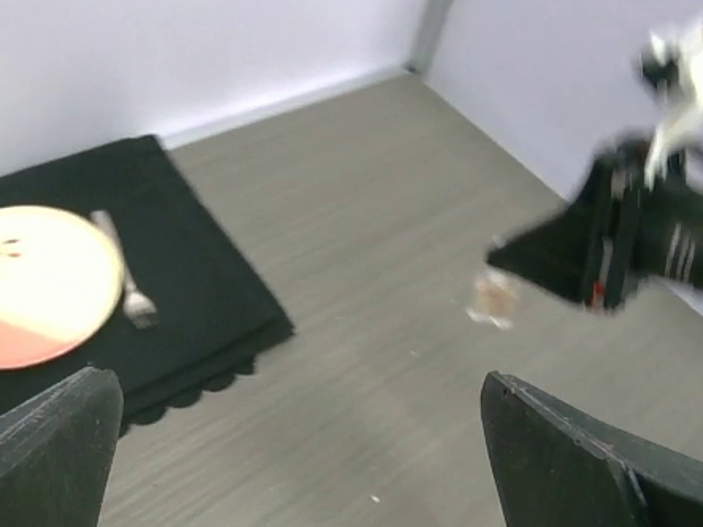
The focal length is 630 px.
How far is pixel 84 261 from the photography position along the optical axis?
2.137 ft

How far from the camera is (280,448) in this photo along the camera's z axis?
1.884ft

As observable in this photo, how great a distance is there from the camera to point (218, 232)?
72.2 cm

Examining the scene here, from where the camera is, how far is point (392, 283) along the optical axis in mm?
739

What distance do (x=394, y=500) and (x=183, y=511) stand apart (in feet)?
0.63

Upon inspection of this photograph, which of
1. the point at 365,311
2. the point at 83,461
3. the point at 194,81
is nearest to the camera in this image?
the point at 83,461

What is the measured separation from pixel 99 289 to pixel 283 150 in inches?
13.10

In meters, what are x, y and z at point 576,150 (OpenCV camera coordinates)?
(0.320, -0.160, 0.920)

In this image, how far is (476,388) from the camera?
667 millimetres

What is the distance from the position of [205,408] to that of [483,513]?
0.921ft

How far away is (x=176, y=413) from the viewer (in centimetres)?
57.5

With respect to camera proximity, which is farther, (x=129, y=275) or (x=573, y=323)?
(x=573, y=323)

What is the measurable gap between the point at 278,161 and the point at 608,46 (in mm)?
448

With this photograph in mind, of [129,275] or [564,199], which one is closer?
[129,275]

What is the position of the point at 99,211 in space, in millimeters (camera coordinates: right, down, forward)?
(-290, -59, 705)

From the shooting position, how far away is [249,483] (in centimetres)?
54.6

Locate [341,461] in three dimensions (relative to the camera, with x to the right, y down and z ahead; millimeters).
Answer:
(-9, 187, 579)

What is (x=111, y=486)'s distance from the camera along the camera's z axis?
1.699 ft

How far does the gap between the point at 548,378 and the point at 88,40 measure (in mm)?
627

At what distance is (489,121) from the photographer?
99.5cm

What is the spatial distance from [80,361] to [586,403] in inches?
20.90

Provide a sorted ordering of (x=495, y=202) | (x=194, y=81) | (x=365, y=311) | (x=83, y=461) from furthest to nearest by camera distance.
(x=495, y=202), (x=194, y=81), (x=365, y=311), (x=83, y=461)

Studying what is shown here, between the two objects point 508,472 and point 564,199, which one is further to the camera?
point 564,199
